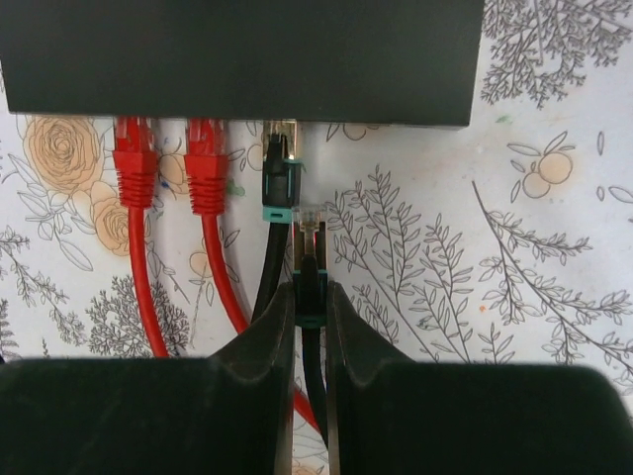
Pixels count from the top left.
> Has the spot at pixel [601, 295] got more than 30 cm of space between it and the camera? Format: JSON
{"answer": false}
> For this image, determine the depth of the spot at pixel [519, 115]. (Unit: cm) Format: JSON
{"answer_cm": 12.3}
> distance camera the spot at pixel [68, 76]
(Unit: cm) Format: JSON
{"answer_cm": 13.1}
